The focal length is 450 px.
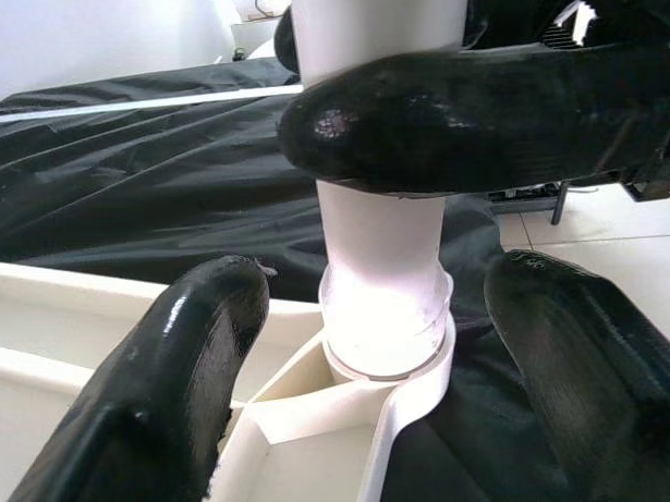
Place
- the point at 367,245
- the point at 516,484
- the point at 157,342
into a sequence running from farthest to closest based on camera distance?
the point at 516,484 → the point at 367,245 → the point at 157,342

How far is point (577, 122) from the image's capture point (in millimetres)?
72

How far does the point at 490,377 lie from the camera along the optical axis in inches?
7.82

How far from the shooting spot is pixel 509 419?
0.609 ft

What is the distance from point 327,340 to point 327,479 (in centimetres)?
5.9

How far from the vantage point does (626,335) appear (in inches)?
2.41

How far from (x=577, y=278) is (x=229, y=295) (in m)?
0.06

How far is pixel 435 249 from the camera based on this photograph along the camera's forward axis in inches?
5.39

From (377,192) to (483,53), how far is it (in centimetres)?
2.9

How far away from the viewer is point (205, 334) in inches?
2.73

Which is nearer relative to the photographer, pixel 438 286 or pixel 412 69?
pixel 412 69

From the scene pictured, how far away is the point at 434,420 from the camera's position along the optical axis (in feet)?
0.63

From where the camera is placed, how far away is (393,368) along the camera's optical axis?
166 mm

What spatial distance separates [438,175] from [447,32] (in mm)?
30

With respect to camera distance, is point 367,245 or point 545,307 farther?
point 367,245

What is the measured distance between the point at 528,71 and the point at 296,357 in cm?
15.4

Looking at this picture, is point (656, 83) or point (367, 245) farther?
point (367, 245)

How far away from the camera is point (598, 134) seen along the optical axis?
74 millimetres

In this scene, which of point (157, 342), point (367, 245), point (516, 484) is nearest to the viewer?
point (157, 342)

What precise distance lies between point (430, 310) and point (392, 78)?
99 mm

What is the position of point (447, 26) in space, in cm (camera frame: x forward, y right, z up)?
(8.2, 2.1, 4.2)

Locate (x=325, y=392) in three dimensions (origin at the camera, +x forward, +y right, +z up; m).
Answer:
(0.175, -0.004, -0.057)

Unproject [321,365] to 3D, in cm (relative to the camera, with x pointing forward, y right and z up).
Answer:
(19.7, -0.6, -5.1)
